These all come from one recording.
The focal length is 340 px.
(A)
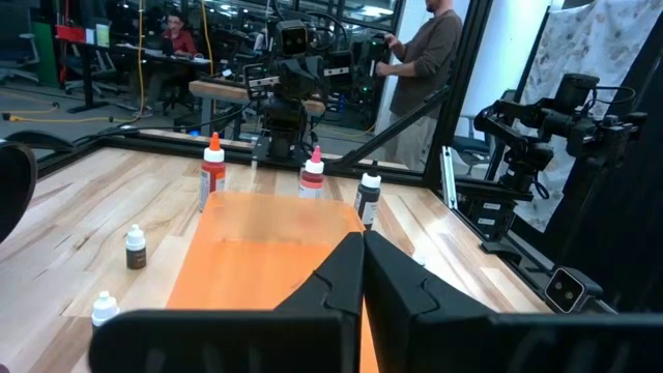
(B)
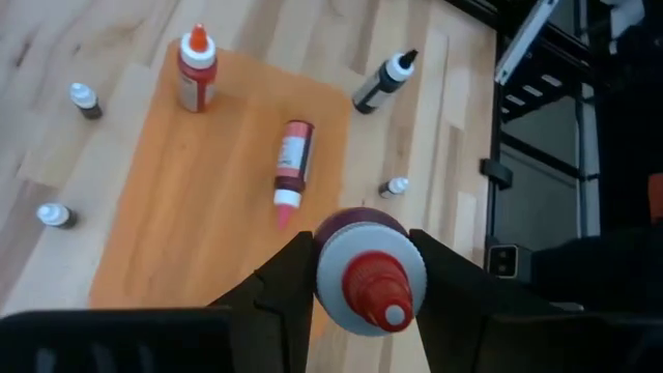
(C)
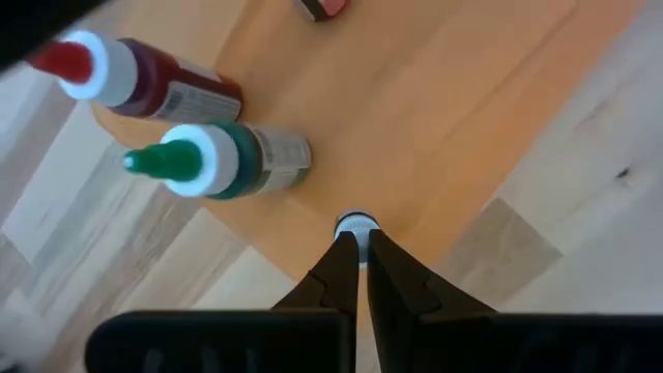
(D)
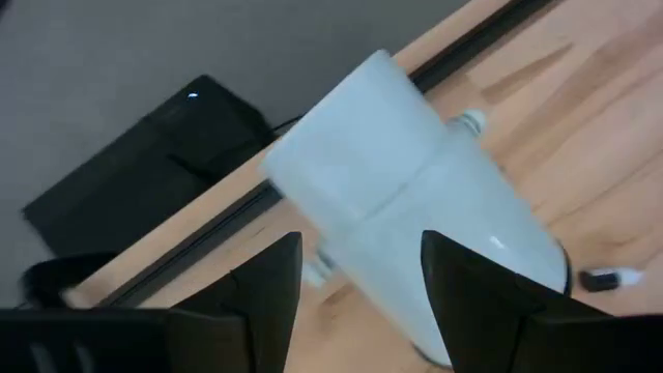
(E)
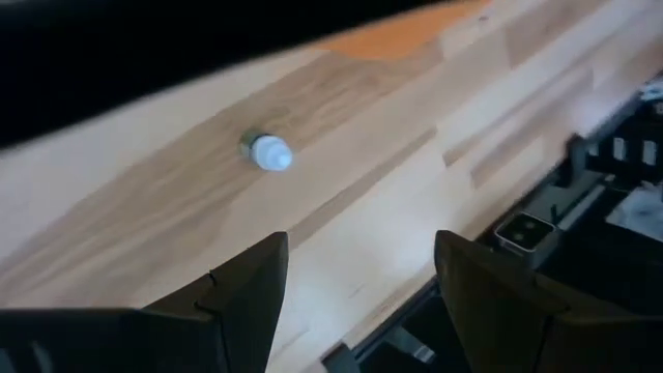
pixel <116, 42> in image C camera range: 13.2 centimeters.
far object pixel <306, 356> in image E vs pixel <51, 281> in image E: Pixel <306, 356> in image E.
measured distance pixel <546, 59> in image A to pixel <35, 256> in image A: 416.2 centimeters.
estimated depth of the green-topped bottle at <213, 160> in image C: 12.0 centimeters.
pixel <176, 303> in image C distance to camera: 25.2 centimeters.
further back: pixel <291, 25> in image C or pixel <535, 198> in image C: Pixel <291, 25> in image C.
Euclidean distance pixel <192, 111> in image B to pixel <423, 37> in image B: 37.9 centimeters.
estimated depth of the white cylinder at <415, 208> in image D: 14.6 centimeters.
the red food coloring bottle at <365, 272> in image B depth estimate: 7.4 centimeters.
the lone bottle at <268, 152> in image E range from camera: 17.2 centimeters.
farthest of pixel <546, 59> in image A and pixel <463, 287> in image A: Pixel <546, 59> in image A.
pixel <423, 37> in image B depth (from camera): 53.9 centimeters.
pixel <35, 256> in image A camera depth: 35.3 centimeters.
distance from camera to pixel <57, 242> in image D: 30.1 centimeters.
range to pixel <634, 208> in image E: 226.6 centimeters.
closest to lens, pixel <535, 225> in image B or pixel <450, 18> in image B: Pixel <450, 18> in image B.
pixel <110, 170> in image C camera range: 25.7 centimeters.
